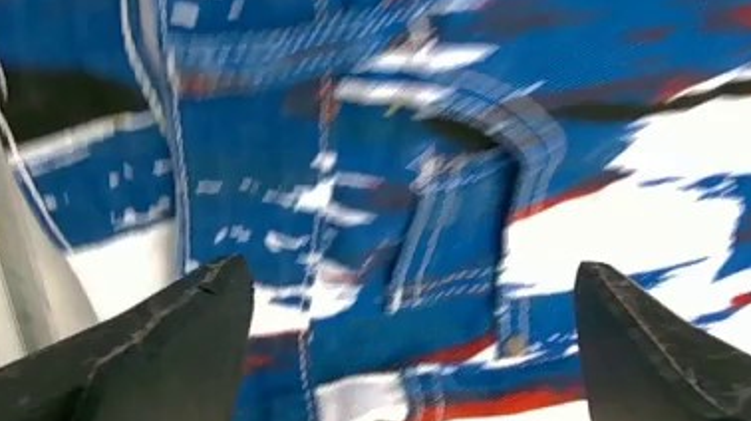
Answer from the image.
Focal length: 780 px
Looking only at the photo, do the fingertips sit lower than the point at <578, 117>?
Yes.

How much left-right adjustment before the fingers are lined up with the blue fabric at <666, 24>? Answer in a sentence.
The TCP must translate sideways to align with the blue fabric at <666, 24>, by 7.8 centimeters right.

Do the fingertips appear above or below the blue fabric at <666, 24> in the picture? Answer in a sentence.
In the picture, the fingertips are below the blue fabric at <666, 24>.

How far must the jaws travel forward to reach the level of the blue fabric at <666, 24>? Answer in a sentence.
Along the gripper's pointing direction, the blue fabric at <666, 24> lies ahead of the fingertips by 12.1 centimeters.

